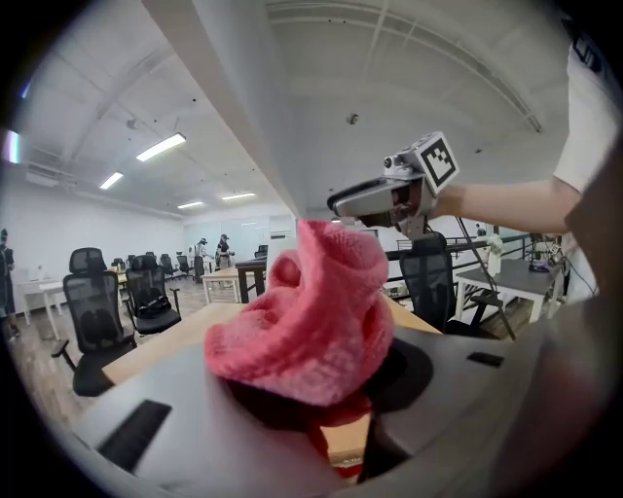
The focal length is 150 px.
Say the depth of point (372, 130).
Approx. 99.2 inches
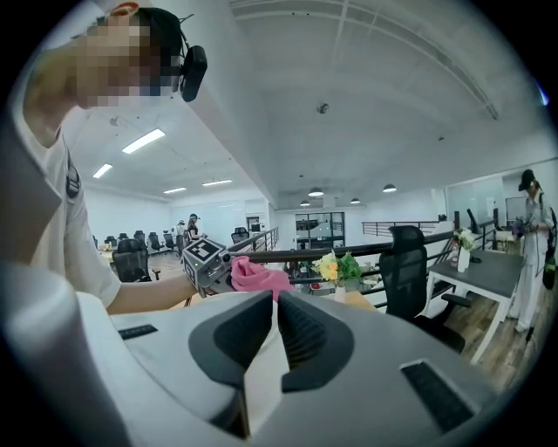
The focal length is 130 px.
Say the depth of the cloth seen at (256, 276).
Approx. 8.3 inches
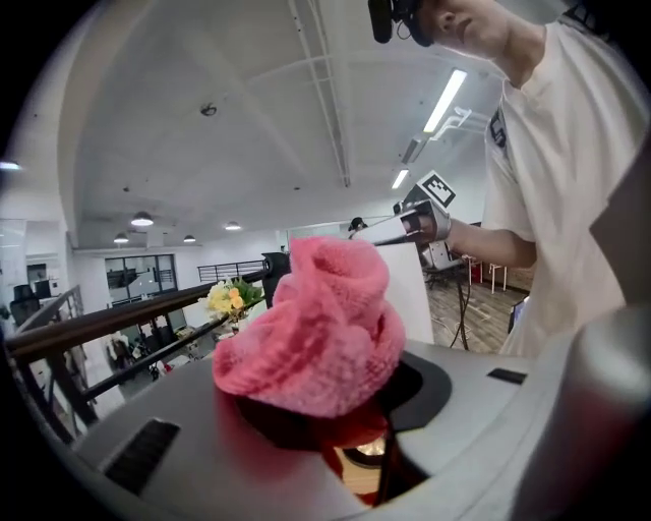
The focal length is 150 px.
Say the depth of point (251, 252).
Approx. 217.7 inches
